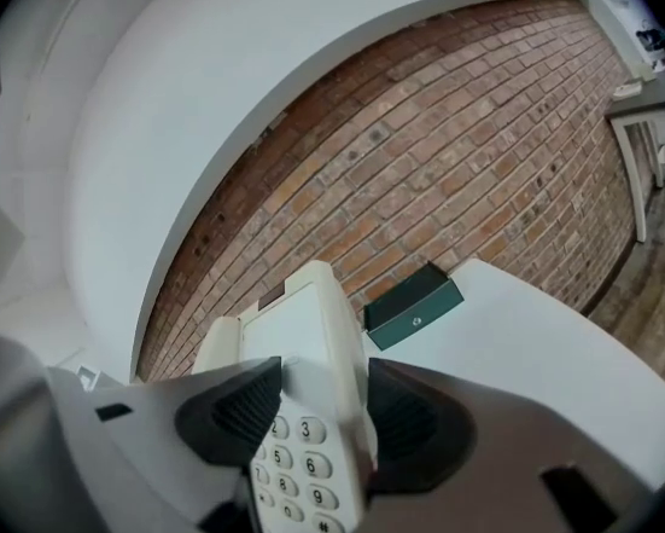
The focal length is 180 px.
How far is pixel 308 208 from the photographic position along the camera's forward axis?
53.3 cm

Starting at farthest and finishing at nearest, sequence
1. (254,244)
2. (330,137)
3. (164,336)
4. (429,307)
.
(164,336) > (254,244) > (330,137) > (429,307)

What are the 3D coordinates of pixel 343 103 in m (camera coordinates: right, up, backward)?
(0.037, 0.476, -0.433)

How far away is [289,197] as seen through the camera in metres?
0.532

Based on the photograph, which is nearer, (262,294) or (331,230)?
(331,230)

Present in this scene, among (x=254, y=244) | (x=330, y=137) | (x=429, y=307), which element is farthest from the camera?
(x=254, y=244)

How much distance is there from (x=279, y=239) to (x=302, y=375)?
0.526 meters

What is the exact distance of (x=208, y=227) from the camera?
600 mm

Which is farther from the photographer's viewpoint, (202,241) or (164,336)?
(164,336)

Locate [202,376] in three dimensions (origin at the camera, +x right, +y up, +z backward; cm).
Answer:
(-5.3, -4.5, -5.8)

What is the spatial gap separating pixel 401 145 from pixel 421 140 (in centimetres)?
6.3

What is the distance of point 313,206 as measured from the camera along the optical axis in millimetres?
529

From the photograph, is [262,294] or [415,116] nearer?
[415,116]

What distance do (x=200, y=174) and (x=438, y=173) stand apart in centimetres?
66.2

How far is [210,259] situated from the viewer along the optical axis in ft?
2.087

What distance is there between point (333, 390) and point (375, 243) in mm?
484

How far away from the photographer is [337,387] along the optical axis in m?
0.081

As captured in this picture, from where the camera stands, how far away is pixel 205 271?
65.7cm

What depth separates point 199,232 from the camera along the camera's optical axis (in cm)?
61.2

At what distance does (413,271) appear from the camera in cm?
53.4

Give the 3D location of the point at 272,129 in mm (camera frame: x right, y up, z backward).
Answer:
(-183, 428, -478)

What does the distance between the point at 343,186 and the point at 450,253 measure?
376 mm

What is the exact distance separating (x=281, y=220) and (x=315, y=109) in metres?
0.358
